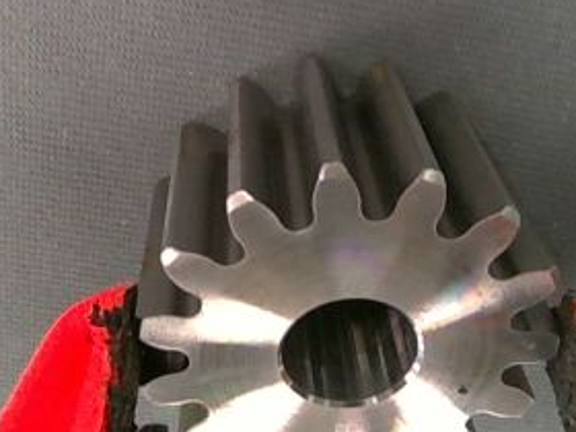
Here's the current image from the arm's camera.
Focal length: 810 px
**Question:** how far away is the spot at pixel (x=486, y=52) from the camera in this shot
In mm, please.
**Answer:** 106

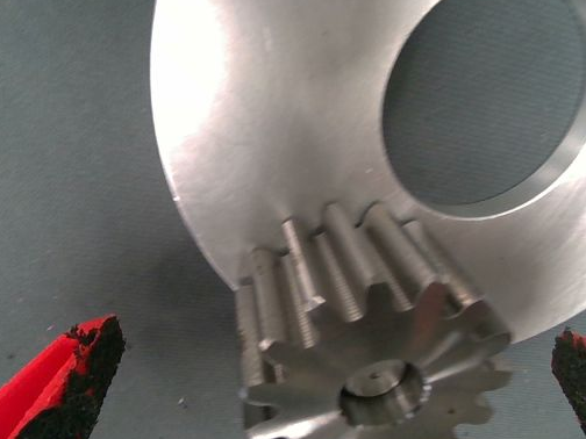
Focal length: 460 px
**Question:** how far away is the plate located at (x=266, y=124) from the camera in this shot
In mm, please.
**Answer:** 84

